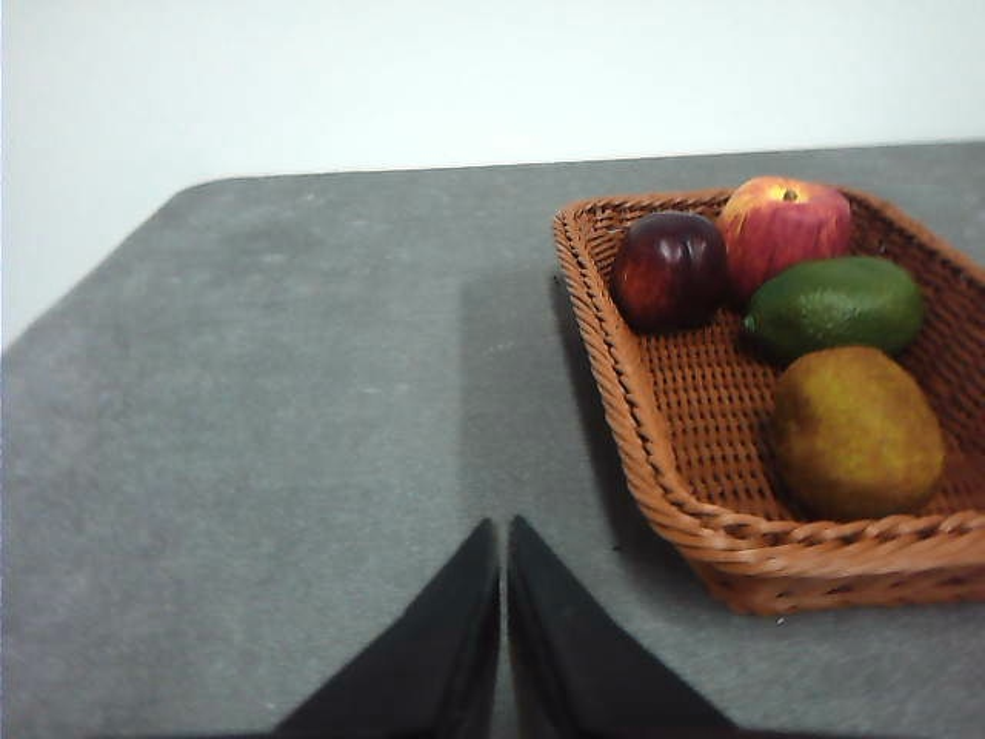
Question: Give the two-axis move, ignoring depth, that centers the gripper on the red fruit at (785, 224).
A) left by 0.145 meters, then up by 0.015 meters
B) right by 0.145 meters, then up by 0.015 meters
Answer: B

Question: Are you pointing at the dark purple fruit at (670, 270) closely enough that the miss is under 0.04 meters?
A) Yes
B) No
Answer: B

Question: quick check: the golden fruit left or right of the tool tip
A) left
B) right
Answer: B

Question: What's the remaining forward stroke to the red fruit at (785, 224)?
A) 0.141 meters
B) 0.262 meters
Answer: B

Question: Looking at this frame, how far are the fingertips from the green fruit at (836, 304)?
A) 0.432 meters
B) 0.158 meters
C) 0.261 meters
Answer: C

